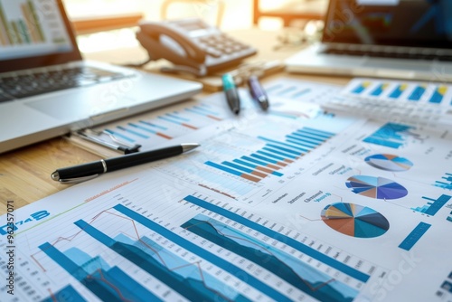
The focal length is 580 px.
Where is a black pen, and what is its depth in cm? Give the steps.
Location: (117, 163)
Opposite edges: (51, 177), (198, 145)
Size in the image = √((198 - 51)² + (177 - 145)²) = 150 px
Actual size ≈ 13.3 cm
Distance from the camera = focal length × actual size / size in the image = 580 × 13.3 / 150 = 51.4 cm
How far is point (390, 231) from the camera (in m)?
0.439
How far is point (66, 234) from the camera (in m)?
0.442
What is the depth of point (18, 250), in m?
0.427
